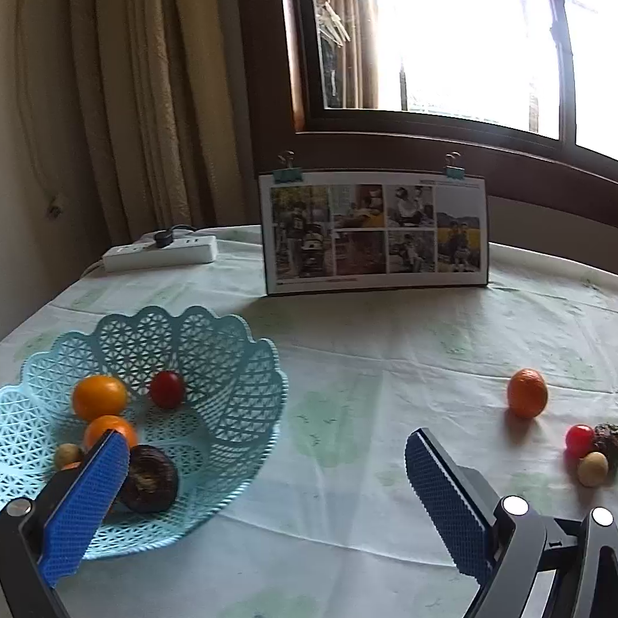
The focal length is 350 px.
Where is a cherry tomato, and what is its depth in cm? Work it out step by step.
Pixel: (167, 389)
Opposite edges: (163, 409), (171, 370)
Size in the image = sqrt((171 - 163)^2 + (409 - 370)^2) = 40 px
Actual size: about 3.1 cm
Depth = focal length * actual size / size in the image = 350 * 3.1 / 40 = 27.1 cm
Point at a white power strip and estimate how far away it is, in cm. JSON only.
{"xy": [161, 251], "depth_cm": 51.1}
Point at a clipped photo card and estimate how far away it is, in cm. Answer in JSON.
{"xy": [374, 231], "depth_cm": 38.7}
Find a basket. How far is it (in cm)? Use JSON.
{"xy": [221, 394], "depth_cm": 26.1}
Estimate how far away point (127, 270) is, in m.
0.521
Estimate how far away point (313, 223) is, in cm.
38.7
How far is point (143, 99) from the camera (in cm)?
62.6
